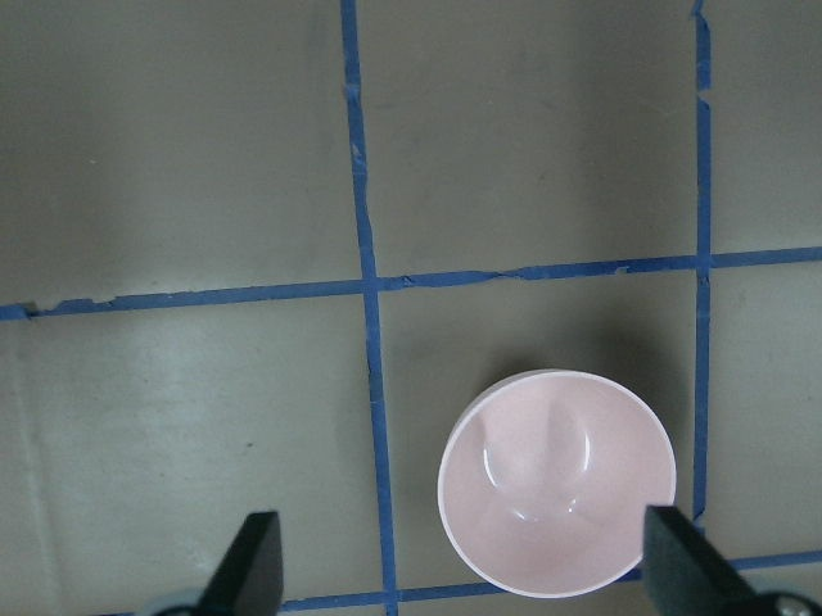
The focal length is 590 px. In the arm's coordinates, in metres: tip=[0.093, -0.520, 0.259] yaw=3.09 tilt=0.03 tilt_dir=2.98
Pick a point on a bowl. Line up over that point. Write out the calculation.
Bowl: at (558, 458)
Where the gripper would land: (419, 354)
Gap right in the image ≈ 0.100 m
Gap up in the image ≈ -0.079 m
Image right, in the arm's axes = (cos(yaw), sin(yaw)) = (cos(3.09), sin(3.09)) = (-0.999, 0.052)
Image up, in the arm's axes = (-sin(yaw), cos(yaw)) = (-0.052, -0.999)
Move = gap right × image right + gap up × image up = 0.100 × (-0.999, 0.052) + (-0.079) × (-0.052, -0.999) = (-0.096, 0.084) m
Target = tip + move = (0.093, -0.520) + (-0.096, 0.084) = (-0.003, -0.436) m
Length of the move = √((-0.096)² + 0.084²) = 0.128 m
Lined up to begin with (within 0.02 m)? 0.128 ≥ 0.02, so no
